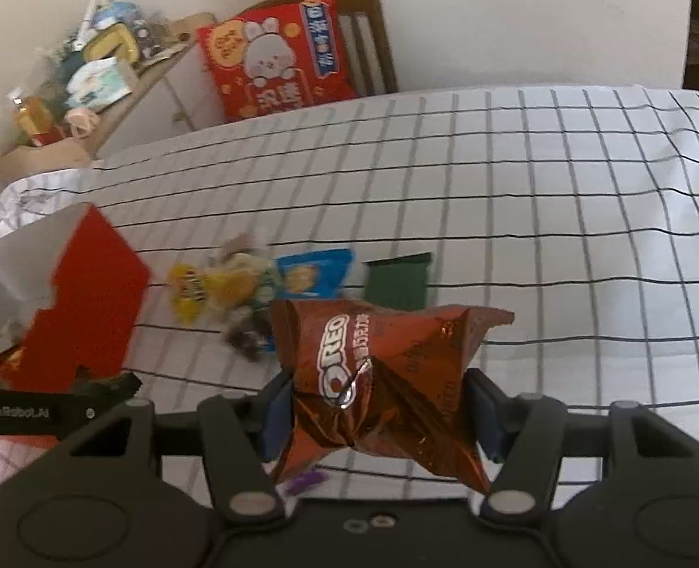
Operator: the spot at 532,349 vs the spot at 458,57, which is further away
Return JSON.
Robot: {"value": "spot at 458,57"}
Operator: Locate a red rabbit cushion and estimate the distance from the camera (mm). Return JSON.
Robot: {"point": [276, 50], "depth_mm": 920}
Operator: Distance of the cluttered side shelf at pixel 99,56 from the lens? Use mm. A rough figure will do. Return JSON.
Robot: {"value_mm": 828}
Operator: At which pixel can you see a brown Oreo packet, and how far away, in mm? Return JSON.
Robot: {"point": [376, 380], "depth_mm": 125}
